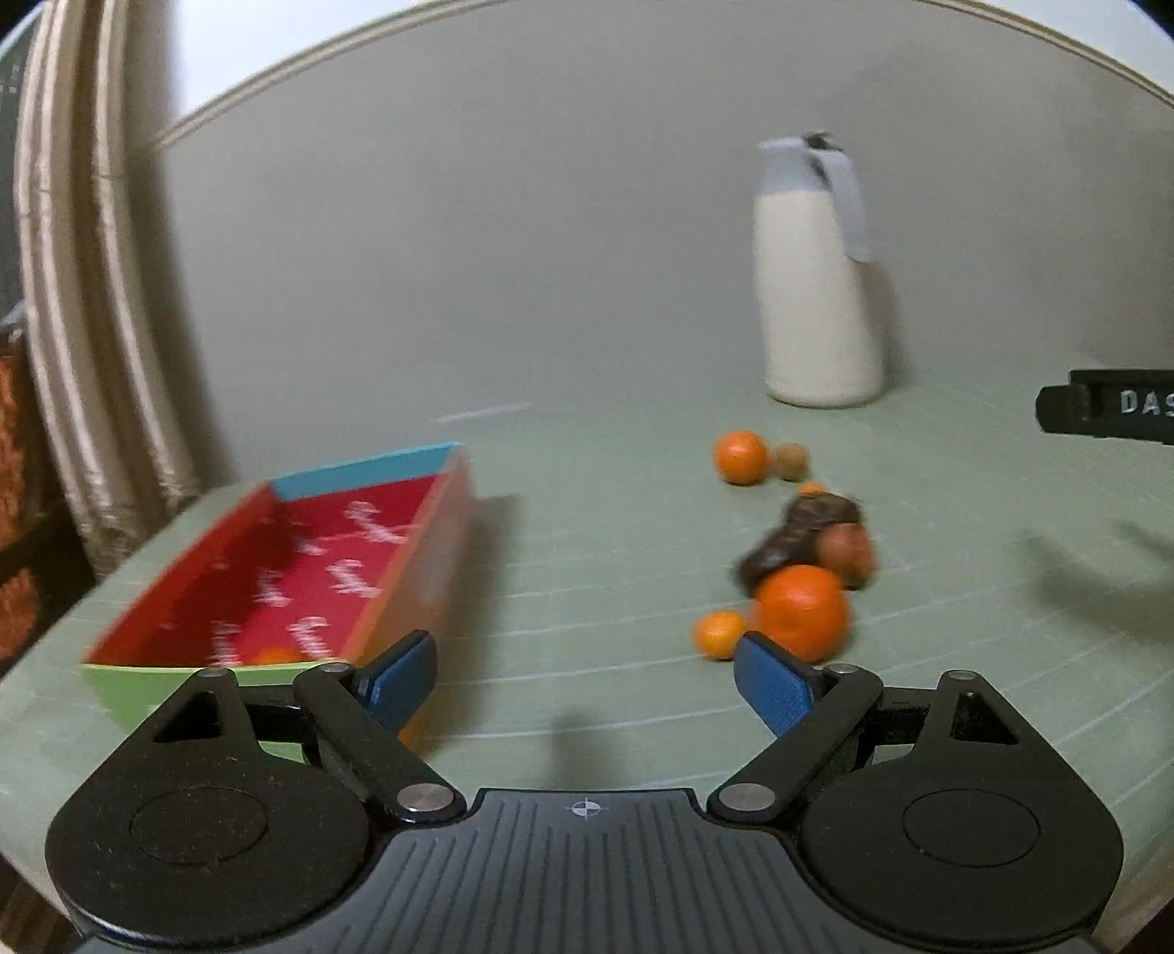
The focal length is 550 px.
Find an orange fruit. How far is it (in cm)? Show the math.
Pixel: (739, 452)
Opposite edges: (714, 457), (770, 457)
Apparent span = 770 - 714 = 56 px
Physical span ≈ 4.0 cm
Depth = focal length × physical span / apparent span = 550 × 4.0 / 56 = 39.3 cm
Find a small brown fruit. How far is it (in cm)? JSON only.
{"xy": [789, 461], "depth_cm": 36.5}
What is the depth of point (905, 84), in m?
0.452
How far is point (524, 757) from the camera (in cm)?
19.6
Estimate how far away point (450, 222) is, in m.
0.564
